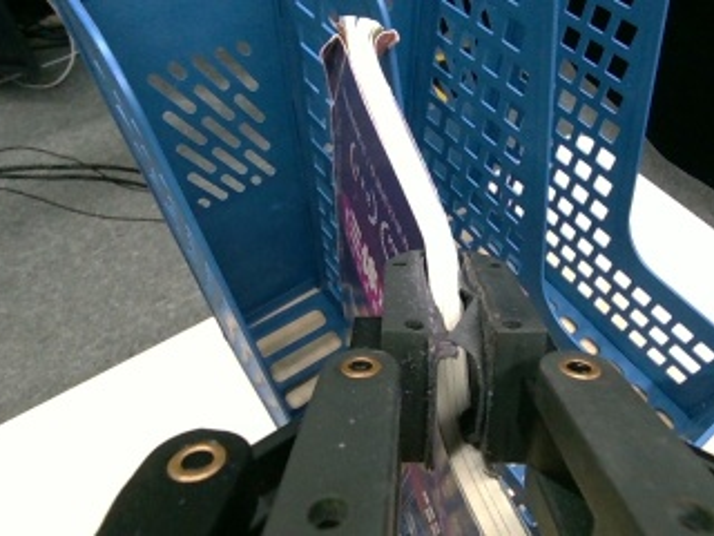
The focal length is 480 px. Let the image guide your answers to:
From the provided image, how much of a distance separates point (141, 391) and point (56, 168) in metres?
1.28

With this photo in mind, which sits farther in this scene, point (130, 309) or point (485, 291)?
point (130, 309)

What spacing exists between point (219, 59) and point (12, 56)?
5.040 feet

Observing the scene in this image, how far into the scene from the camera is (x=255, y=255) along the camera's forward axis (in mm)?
343

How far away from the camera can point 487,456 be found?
80 mm

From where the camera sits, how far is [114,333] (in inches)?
43.52

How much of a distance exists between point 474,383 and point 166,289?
1.18 meters

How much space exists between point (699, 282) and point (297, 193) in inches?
14.56

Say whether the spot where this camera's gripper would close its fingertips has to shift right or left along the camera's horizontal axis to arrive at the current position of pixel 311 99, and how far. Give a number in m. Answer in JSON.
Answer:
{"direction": "left", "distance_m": 0.043}

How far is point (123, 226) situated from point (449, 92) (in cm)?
118.7

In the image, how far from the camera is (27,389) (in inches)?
40.72

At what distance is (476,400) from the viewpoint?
0.08m

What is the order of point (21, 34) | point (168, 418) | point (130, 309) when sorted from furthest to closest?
point (21, 34)
point (130, 309)
point (168, 418)

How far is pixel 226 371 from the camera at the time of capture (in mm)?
374

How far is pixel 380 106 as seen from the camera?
0.460 feet

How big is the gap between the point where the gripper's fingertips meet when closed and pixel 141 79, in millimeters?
178

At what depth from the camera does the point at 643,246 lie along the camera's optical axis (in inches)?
17.35

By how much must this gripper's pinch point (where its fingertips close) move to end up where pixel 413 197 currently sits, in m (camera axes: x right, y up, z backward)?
(-0.006, 0.024, -0.008)

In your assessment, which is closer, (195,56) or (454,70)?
(195,56)

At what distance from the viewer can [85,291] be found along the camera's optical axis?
1.17m

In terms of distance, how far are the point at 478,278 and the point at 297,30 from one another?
17.1 centimetres

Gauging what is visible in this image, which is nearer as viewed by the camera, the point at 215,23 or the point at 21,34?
the point at 215,23

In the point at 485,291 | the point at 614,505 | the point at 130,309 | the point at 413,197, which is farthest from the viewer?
the point at 130,309

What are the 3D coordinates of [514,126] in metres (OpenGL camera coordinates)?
(0.083, 0.074, -0.246)

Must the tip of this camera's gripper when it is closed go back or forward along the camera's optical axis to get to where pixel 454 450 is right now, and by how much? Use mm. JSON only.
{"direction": "back", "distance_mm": 28}

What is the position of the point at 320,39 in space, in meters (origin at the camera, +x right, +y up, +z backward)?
(-0.015, 0.097, -0.207)

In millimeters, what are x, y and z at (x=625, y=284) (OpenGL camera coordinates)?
(210, -13, -359)
